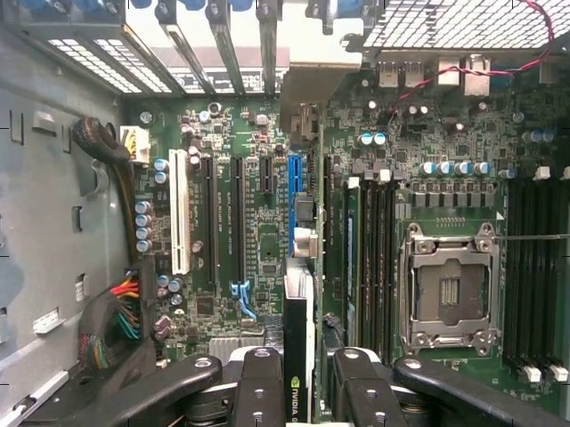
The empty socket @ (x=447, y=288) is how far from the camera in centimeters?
26.0 centimetres
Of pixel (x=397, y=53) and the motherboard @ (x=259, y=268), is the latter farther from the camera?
Yes
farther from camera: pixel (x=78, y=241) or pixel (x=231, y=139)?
Pixel (x=231, y=139)
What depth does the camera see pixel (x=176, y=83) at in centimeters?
21.9 centimetres
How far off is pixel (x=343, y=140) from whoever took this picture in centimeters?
25.3 centimetres
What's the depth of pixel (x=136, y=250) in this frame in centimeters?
25.1 centimetres
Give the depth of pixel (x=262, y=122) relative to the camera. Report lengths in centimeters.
24.9 centimetres
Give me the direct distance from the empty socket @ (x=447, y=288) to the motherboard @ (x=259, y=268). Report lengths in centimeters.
14.1 centimetres
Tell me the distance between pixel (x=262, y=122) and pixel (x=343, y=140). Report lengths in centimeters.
6.0 centimetres
